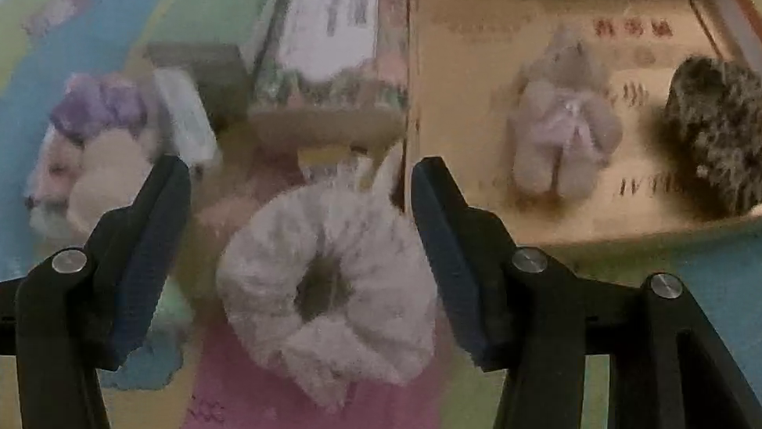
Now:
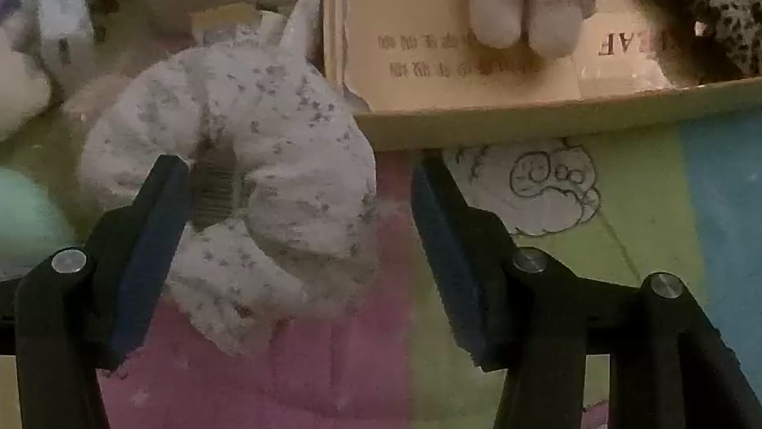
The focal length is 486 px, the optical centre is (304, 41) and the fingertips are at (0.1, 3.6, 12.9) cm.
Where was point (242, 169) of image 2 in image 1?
[343, 279]
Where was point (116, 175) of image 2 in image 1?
[247, 277]
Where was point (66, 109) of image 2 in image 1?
[199, 219]
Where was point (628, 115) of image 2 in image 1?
[631, 246]
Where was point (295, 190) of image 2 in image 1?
[383, 298]
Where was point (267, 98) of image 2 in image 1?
[367, 233]
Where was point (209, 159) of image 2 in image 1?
[316, 268]
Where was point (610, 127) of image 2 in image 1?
[616, 254]
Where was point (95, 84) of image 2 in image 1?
[225, 203]
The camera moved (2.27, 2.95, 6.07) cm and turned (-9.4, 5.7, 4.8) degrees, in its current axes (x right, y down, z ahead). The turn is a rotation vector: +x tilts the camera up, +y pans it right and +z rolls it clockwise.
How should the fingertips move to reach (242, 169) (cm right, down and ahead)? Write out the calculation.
Same point in image 1: (343, 279)
Lens distortion: too large to triangulate
Estimated depth ≈ 13.8 cm
Right of the camera ≈ -1.8 cm
Down from the camera ≈ 3.8 cm
From the fingertips = (right, down, depth) - fingertips = (-1.8, 3.8, 13.8) - (0.1, 3.6, 12.9) = (-1.9, 0.2, 0.9) cm
Would the fingertips close on that exact spot? maybe
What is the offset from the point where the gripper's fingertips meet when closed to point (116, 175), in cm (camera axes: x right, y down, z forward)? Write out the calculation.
Same point in image 1: (247, 277)
Lens distortion: too large to triangulate
Estimated depth ≈ 14.0 cm
Right of the camera ≈ -5.9 cm
Down from the camera ≈ 4.2 cm
From the fingertips = (right, down, depth) - fingertips = (-5.9, 4.2, 14.0) - (0.1, 3.6, 12.9) = (-6.0, 0.6, 1.1) cm
Would the fingertips close on that exact spot? no
